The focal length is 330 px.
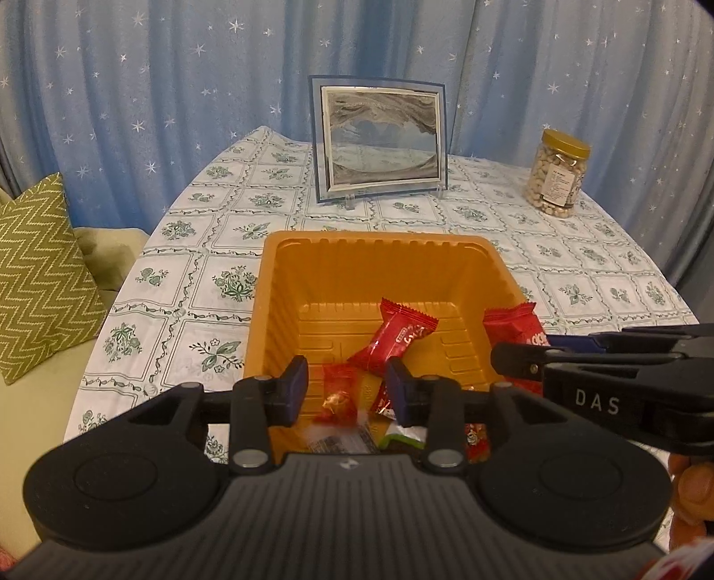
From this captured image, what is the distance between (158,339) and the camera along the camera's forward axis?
259 mm

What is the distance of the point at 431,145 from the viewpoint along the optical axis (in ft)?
1.509

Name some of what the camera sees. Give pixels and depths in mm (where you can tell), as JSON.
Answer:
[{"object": "table", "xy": [214, 249], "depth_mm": 352}, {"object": "orange tray", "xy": [285, 285]}, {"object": "starry curtain", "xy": [178, 89], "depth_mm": 577}]

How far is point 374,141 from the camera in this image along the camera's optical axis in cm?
42.8

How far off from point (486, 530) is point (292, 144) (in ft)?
2.195

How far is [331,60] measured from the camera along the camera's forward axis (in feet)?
1.884

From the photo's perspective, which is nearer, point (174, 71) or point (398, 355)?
point (398, 355)

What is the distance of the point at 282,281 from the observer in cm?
26.2

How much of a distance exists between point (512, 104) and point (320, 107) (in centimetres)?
55.4

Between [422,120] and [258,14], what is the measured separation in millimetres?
413

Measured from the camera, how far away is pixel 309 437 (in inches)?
7.70

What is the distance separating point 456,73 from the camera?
0.563 metres

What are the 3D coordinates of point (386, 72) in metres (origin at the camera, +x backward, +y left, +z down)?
(-0.623, -0.084, -0.460)

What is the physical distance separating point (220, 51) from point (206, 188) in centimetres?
34.5

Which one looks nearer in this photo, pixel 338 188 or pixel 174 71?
pixel 338 188

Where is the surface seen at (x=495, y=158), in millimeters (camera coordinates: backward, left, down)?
(-726, -364, -306)

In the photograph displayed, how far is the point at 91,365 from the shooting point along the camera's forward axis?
23.3 centimetres

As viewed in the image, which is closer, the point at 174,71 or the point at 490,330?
the point at 490,330
